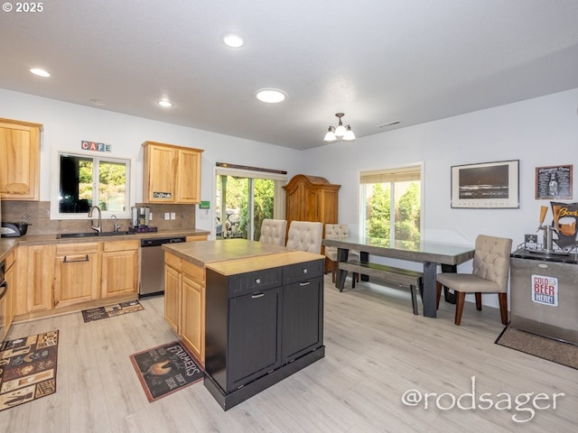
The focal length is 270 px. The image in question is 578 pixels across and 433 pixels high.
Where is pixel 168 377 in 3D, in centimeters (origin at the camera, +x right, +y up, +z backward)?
(-94, -125, -213)

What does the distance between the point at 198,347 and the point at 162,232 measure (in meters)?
2.52

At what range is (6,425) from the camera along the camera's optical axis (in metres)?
1.65

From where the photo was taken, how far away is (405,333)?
2938 millimetres

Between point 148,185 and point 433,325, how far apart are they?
4.23 meters

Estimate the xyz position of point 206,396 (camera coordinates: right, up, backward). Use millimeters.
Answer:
(-584, -1273, -1936)

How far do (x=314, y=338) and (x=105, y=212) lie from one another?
359 centimetres

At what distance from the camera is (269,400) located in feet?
6.21

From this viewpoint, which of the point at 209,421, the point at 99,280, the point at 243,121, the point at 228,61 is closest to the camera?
the point at 209,421

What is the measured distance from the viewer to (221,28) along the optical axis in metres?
2.10

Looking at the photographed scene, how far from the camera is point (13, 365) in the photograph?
88.5 inches

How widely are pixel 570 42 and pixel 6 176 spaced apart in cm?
572

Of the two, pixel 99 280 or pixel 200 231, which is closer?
pixel 99 280

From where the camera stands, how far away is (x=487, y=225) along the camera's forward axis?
12.5 feet

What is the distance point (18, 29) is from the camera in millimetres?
2141

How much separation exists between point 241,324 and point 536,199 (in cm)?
384

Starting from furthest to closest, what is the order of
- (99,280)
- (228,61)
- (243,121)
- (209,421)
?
(243,121)
(99,280)
(228,61)
(209,421)

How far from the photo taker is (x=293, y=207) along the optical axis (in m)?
5.98

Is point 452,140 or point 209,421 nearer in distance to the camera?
point 209,421

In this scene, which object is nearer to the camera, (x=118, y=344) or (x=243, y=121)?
(x=118, y=344)

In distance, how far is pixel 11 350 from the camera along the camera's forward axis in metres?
2.48

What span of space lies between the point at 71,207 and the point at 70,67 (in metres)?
1.94

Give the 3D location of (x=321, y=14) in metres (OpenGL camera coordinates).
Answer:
(0.23, 1.43, -1.94)
